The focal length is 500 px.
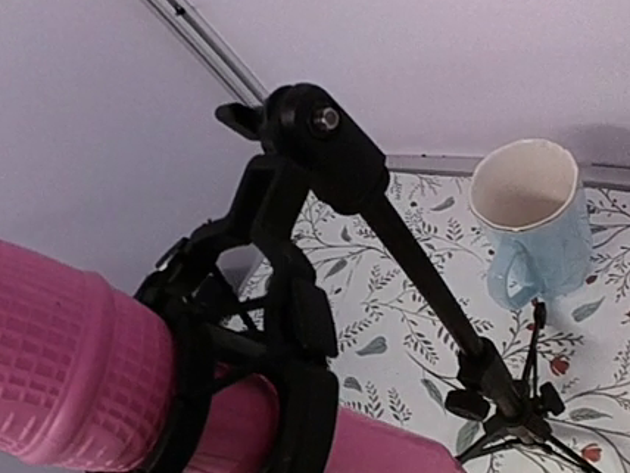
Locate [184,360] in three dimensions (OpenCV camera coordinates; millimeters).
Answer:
(-28, 27, 103)

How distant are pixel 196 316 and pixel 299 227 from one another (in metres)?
0.519

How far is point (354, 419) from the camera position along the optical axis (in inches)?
6.14

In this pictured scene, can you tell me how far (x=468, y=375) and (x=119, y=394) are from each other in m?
0.175

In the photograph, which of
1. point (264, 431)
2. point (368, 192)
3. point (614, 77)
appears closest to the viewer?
point (264, 431)

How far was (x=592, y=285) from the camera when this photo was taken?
0.366m

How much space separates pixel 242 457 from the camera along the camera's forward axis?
0.357 feet

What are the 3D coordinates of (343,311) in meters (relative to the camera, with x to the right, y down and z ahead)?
(0.029, 0.075, 0.503)

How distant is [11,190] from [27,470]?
1.128 ft

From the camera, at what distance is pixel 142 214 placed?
0.590 metres

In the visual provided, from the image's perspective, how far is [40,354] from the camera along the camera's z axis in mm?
80

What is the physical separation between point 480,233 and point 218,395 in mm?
401

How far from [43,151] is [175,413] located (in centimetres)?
49.8

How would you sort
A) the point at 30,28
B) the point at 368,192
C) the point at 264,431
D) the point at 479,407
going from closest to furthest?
the point at 264,431, the point at 368,192, the point at 479,407, the point at 30,28

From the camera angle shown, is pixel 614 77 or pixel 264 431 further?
pixel 614 77

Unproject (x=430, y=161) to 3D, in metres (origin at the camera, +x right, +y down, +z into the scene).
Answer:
(0.133, -0.087, 0.566)

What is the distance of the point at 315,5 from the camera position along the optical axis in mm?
470

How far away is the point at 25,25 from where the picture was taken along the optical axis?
45.8 cm

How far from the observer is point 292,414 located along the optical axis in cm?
10.6

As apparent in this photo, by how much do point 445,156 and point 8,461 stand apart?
0.635 meters

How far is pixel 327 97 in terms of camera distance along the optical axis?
12.9 cm

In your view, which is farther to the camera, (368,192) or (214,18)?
(214,18)

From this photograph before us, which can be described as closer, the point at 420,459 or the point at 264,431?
the point at 264,431
